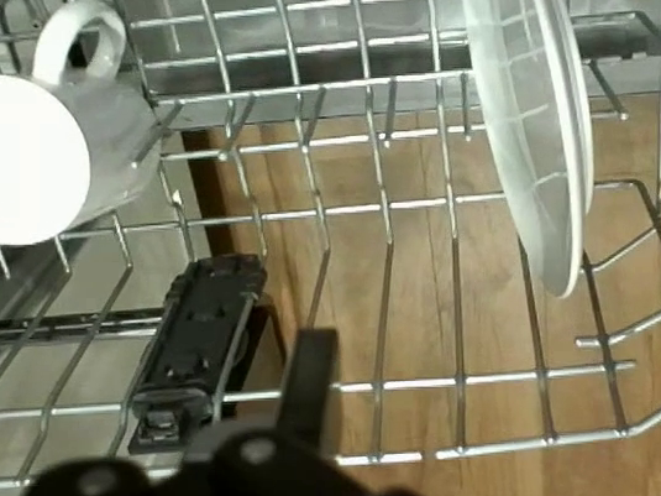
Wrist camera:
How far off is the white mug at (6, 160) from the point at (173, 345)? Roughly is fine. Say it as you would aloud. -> Five inches
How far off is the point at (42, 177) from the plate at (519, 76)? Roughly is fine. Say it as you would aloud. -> Nine inches
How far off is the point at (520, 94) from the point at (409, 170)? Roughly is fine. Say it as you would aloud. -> Twenty-nine inches
